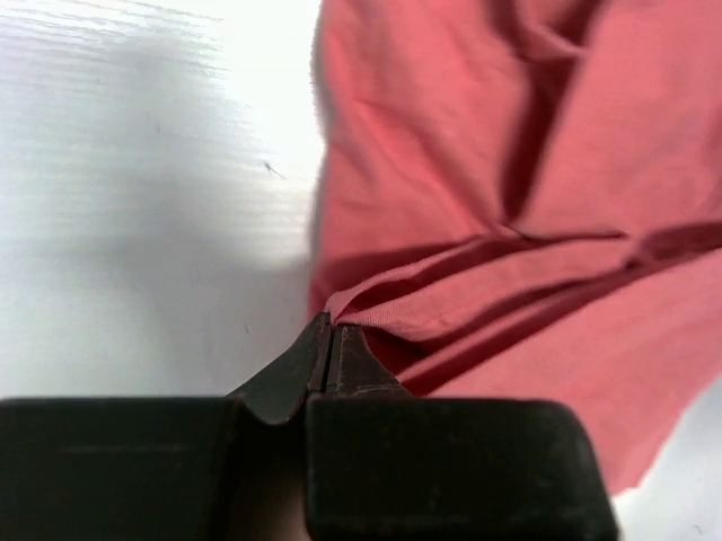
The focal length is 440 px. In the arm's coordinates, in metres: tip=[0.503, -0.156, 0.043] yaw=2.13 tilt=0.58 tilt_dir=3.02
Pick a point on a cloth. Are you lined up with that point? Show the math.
Cloth: at (520, 242)
Going straight down, the gripper lands at: (314, 293)
Gap right in the picture ≈ 0.081 m
Gap up in the picture ≈ 0.015 m
Picture right, in the arm's axes = (cos(yaw), sin(yaw)) = (cos(2.13), sin(2.13)) = (-0.531, 0.848)
Picture up, in the arm's axes = (-sin(yaw), cos(yaw)) = (-0.848, -0.531)
Move = gap right × picture right + gap up × picture up = 0.081 × (-0.531, 0.848) + 0.015 × (-0.848, -0.531) = (-0.056, 0.061) m
Target = tip + move = (0.503, -0.156) + (-0.056, 0.061) = (0.447, -0.095) m
Length of the move = √((-0.056)² + 0.061²) = 0.083 m
Lined up (within 0.02 m)? 0.083 ≥ 0.02, so no
